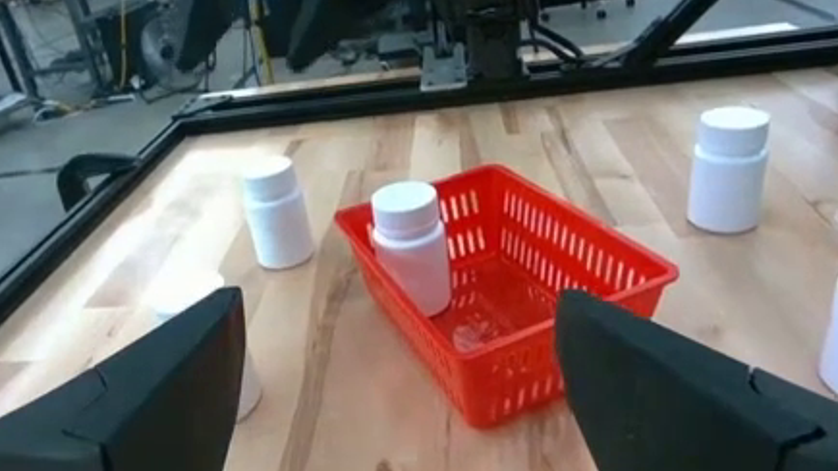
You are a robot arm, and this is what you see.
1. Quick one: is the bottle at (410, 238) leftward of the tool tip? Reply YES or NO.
NO
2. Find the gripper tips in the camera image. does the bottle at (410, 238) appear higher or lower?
higher
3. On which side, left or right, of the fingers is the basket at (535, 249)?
right
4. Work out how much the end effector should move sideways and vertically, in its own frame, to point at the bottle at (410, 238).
2.3 cm right, 7.3 cm down
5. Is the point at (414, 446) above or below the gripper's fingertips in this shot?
below
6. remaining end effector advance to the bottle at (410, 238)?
20.9 cm
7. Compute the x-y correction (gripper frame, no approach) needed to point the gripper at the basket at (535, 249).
9.9 cm right, 9.2 cm down
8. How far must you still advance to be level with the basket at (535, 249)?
23.6 cm
